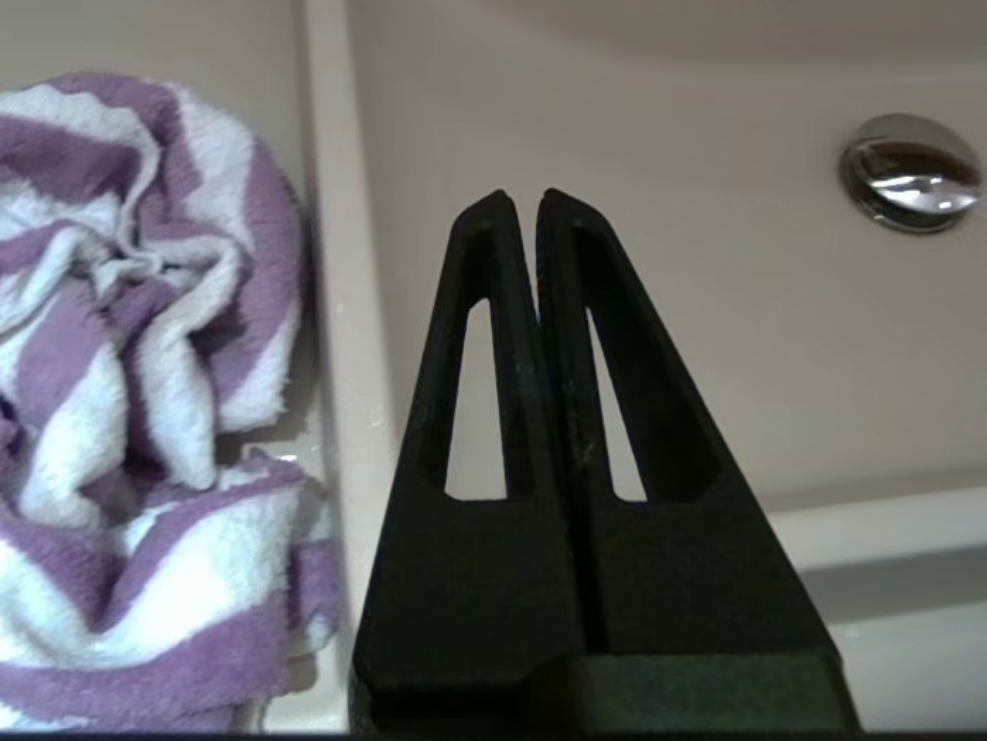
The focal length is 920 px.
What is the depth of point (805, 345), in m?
0.384
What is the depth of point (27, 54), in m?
0.397
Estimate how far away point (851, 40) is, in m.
0.490
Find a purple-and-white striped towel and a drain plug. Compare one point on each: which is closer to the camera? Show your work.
Purple-and-white striped towel: pixel (69, 579), depth ~ 21.5 cm
Drain plug: pixel (912, 176), depth ~ 44.2 cm
Comparison: 21.5 < 44.2
Answer: purple-and-white striped towel
